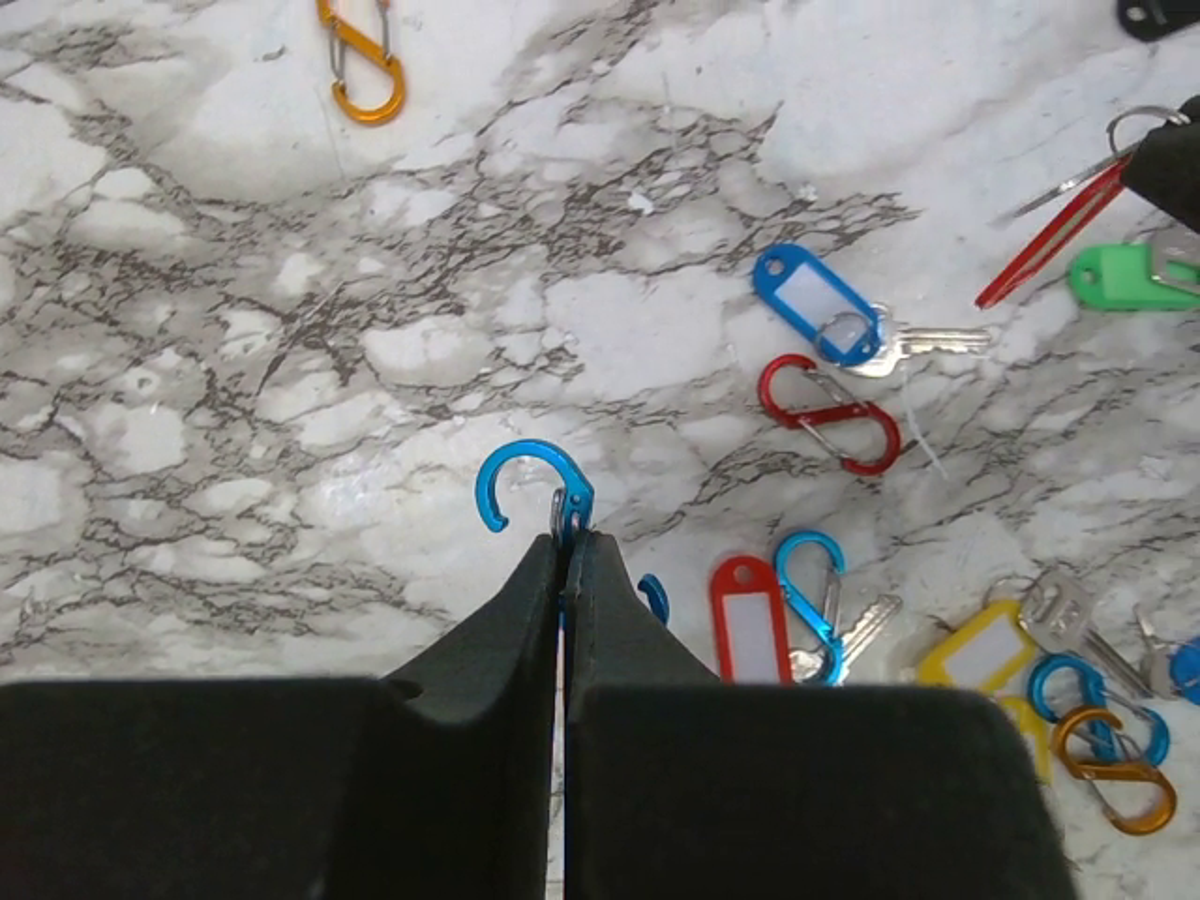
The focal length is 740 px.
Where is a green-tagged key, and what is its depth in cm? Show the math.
Location: (1118, 276)
Edge pixels: (1134, 244), (1134, 310)
Apparent size = 310 - 244 = 66 px
Actual size: about 2.2 cm
Distance = focal length * actual size / apparent size = 740 * 2.2 / 66 = 24.7 cm
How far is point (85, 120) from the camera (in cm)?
23.1
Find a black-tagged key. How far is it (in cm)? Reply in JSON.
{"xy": [1159, 173], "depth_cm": 13.7}
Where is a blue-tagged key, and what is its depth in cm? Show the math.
Location: (797, 285)
Edge pixels: (764, 253), (873, 356)
Apparent size = sqrt((873 - 764)^2 + (356 - 253)^2) = 150 px
Actual size: about 4.9 cm
Distance = focal length * actual size / apparent size = 740 * 4.9 / 150 = 24.2 cm
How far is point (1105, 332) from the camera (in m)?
0.244
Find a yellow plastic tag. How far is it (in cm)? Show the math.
Location: (989, 647)
Edge pixels: (960, 630), (1004, 685)
Apparent size = sqrt((1004 - 960)^2 + (685 - 630)^2) = 70 px
Actual size: about 2.3 cm
Distance = focal length * actual size / apparent size = 740 * 2.3 / 70 = 24.3 cm
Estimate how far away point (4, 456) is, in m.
0.225
